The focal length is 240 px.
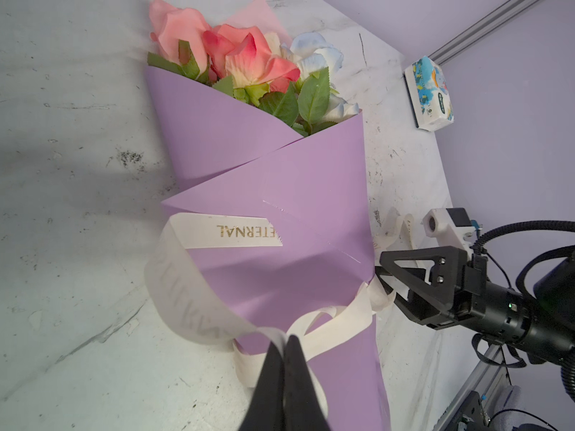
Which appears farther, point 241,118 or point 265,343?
point 241,118

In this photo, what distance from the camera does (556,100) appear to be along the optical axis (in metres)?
0.521

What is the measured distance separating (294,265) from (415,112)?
52.2cm

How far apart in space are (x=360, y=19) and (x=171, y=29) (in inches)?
18.73

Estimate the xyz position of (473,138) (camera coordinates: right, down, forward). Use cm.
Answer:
(48.8, -19.0, 63.7)

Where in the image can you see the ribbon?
(209,236)

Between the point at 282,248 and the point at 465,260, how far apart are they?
0.199 metres

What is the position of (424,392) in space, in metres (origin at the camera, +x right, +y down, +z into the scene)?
(0.221, 0.266, 0.395)

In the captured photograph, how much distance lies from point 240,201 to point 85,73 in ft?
0.524

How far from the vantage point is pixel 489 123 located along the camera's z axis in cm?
61.0

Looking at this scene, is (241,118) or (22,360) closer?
(22,360)

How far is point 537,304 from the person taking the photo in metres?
0.256

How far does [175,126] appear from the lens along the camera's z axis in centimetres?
20.4

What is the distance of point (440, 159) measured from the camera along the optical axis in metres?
0.637

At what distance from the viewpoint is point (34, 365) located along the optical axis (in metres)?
0.154

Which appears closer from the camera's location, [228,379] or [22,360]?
[22,360]

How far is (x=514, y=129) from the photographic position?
22.66 inches

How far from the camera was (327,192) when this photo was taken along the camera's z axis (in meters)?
0.280
